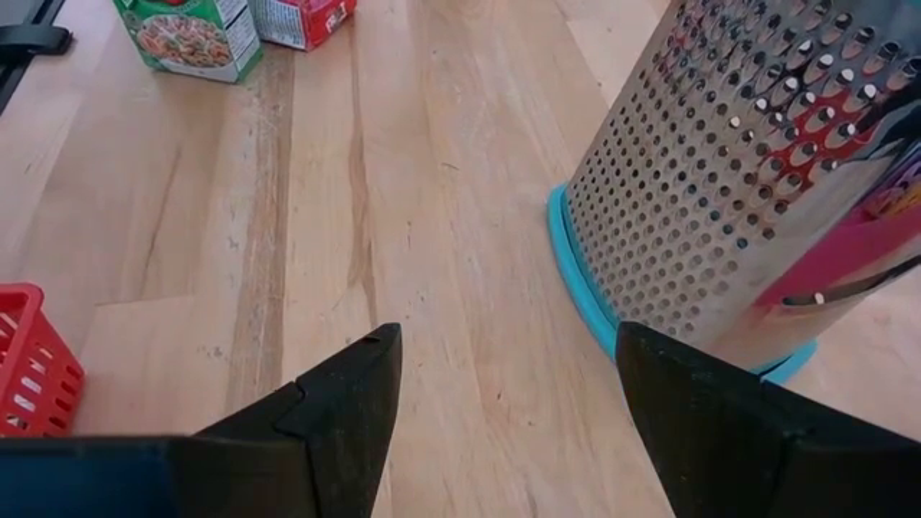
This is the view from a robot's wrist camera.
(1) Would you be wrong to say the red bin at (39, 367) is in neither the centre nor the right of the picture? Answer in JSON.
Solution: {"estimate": "no"}
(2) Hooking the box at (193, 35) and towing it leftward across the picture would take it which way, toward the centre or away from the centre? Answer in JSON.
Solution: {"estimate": "away from the centre"}
